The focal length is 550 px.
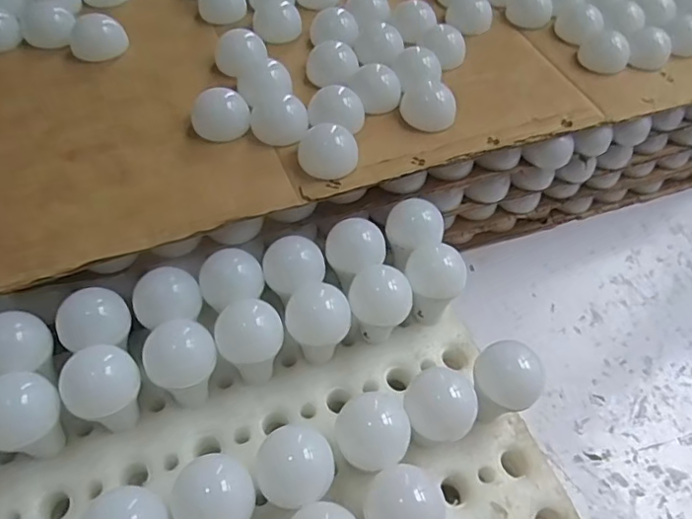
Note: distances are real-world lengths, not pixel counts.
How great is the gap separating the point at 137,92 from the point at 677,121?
0.721 metres

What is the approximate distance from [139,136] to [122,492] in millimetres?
379

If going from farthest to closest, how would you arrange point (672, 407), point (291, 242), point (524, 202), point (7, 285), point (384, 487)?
point (524, 202), point (672, 407), point (291, 242), point (7, 285), point (384, 487)

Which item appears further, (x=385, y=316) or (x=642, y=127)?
(x=642, y=127)

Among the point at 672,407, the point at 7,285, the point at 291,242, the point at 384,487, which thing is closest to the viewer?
the point at 384,487

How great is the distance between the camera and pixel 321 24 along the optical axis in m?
0.748

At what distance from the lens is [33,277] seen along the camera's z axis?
0.513 meters

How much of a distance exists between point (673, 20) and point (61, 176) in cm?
85.2

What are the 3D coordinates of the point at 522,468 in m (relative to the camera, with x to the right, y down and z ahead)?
(0.177, 0.209, 0.554)

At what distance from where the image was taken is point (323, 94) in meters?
0.653

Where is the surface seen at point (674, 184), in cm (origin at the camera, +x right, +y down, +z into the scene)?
(54.3, -12.5, 91.4)

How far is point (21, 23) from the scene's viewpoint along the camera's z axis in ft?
2.332

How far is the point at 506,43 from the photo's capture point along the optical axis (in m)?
0.775

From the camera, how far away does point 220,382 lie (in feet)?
1.924

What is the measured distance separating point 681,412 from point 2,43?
3.145 feet

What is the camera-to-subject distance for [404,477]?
0.460m

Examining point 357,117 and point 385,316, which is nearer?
point 385,316

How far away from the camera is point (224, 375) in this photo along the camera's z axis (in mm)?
590

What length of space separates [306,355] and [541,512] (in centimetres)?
27.8

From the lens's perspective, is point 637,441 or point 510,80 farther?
point 510,80

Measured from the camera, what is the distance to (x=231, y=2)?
77.8 centimetres

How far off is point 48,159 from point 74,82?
13.0 cm

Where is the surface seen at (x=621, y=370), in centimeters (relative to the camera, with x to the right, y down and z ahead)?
(35.2, 14.2, 70.6)
